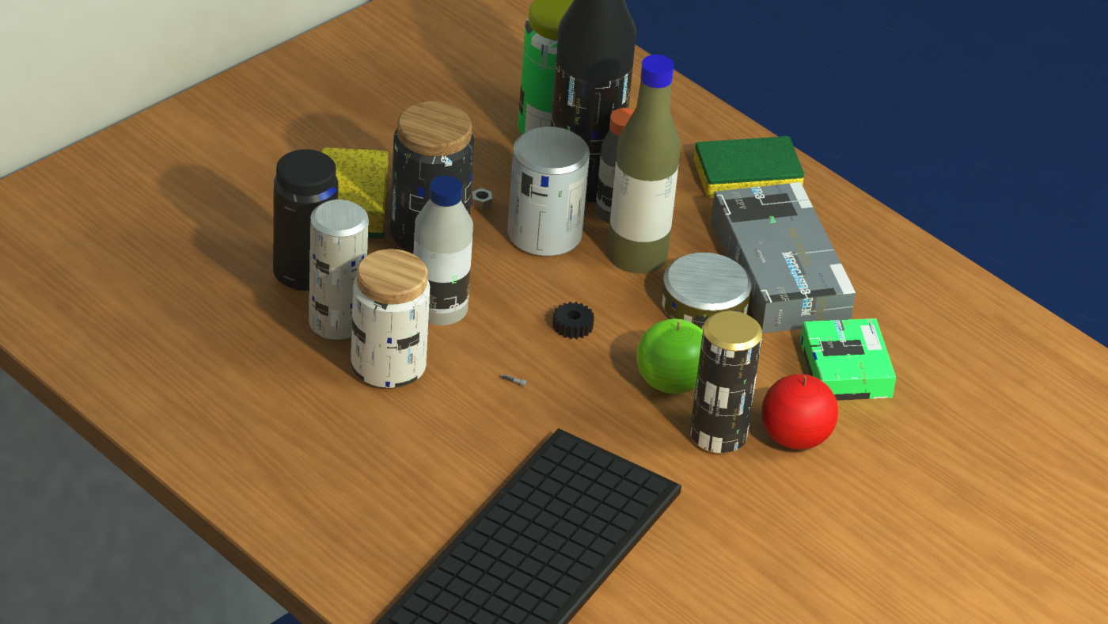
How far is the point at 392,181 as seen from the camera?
295.0 centimetres

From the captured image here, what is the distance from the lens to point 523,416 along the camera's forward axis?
110.78 inches

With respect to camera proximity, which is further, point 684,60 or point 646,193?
point 684,60

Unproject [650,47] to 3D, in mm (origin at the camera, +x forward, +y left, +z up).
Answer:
(4809, -153, 418)

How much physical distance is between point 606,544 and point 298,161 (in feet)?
1.603

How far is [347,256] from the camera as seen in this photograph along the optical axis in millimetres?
2807

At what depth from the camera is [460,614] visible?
259.4 centimetres

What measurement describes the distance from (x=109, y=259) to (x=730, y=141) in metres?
0.644

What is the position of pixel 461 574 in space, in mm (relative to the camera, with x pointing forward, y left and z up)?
(2630, 80, -226)

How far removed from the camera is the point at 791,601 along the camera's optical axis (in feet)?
8.712

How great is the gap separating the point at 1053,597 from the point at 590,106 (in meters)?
0.677

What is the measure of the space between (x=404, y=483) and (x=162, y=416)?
0.235 m

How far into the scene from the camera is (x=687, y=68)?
477.2cm

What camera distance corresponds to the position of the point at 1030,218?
454.0 cm

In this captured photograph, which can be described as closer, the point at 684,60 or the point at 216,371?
the point at 216,371

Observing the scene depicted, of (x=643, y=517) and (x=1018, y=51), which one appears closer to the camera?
(x=643, y=517)

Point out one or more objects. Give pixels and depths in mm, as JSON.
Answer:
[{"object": "nut", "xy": [481, 199], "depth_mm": 3037}, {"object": "gear", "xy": [573, 320], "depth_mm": 2900}]

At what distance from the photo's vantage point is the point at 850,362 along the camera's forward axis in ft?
9.384
